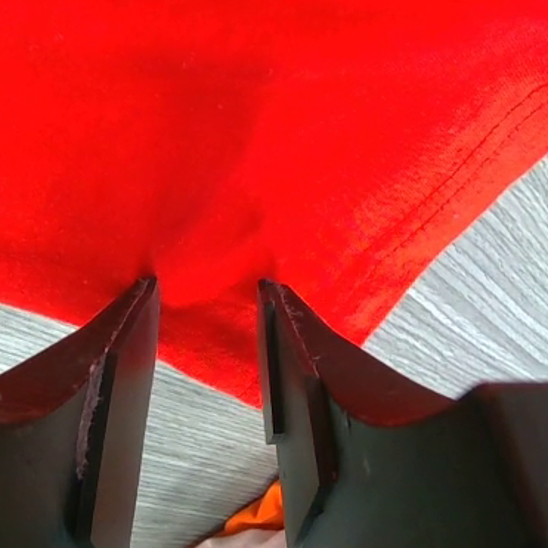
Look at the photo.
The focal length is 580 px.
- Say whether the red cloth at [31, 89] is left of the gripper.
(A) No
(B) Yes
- (B)
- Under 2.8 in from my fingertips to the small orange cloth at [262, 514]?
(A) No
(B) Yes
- (A)
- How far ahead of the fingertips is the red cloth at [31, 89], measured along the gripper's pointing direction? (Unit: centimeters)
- 0.8 cm
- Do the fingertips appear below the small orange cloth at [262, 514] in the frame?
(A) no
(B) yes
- (A)
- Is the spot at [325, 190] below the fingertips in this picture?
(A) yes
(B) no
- (B)
